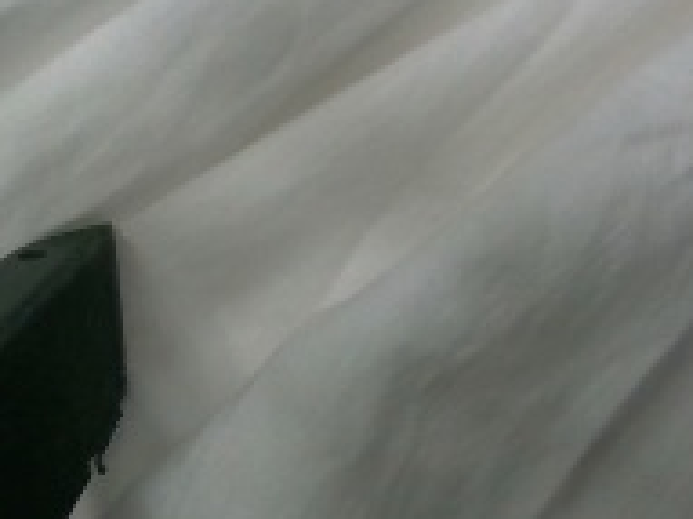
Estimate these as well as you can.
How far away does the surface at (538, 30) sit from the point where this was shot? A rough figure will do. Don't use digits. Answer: thirteen centimetres
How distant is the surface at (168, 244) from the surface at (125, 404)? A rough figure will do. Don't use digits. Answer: two centimetres
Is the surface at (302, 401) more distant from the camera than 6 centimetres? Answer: yes
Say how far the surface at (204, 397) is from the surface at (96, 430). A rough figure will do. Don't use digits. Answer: two centimetres
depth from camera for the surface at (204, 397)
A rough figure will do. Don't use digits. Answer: eleven centimetres
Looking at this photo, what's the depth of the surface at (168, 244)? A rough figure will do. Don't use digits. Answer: eleven centimetres
